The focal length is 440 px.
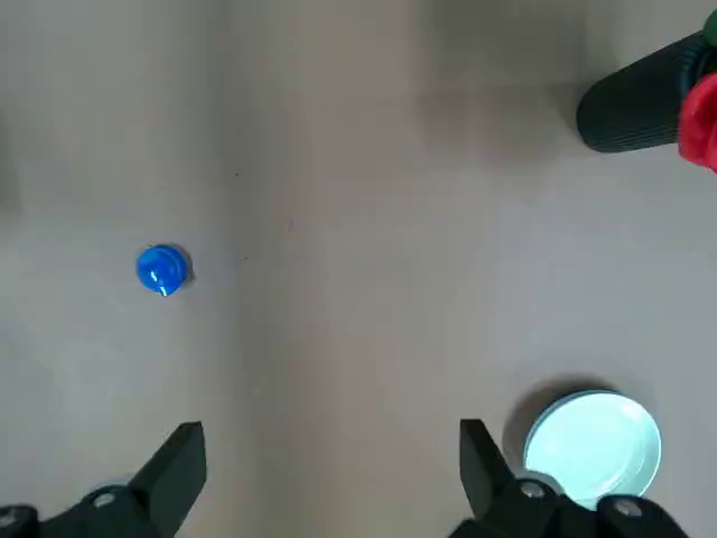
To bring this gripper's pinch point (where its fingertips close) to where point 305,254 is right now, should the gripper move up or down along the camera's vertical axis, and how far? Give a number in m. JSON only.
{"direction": "up", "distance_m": 0.076}

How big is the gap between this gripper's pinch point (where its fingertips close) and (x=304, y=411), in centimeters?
50.1

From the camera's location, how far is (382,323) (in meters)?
0.608

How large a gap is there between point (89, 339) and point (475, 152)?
59.4 centimetres

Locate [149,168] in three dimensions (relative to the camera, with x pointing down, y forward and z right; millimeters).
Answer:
(-136, 573, -280)

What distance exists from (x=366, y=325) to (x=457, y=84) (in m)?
0.342

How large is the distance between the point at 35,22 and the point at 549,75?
657mm

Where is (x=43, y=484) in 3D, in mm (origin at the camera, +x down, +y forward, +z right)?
(320, 645, -474)

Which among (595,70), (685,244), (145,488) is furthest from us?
(685,244)

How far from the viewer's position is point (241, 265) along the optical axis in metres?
0.594

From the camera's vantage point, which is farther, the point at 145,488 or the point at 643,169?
the point at 643,169

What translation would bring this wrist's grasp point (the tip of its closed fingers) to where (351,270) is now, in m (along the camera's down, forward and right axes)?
(-0.055, 0.440, -0.003)

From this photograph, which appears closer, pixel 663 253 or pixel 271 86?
pixel 271 86

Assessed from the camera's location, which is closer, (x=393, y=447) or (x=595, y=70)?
(x=595, y=70)

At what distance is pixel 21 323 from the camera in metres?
0.606

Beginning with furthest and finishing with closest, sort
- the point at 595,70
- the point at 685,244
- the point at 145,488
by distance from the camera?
the point at 685,244, the point at 595,70, the point at 145,488

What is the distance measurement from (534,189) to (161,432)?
631 mm

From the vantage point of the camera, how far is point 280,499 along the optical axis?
0.650m

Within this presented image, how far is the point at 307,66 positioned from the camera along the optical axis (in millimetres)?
554

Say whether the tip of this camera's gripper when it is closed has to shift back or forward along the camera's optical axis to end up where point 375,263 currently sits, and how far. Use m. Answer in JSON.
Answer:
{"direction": "forward", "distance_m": 0.439}

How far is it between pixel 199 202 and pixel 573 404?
1.926ft

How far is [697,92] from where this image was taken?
29.3 centimetres

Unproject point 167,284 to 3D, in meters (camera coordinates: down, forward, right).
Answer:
(0.017, 0.560, -0.249)

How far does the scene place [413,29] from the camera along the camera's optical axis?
0.547m

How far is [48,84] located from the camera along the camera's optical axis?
557 mm

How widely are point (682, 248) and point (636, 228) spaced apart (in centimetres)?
7.2

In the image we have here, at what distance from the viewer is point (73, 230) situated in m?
0.586
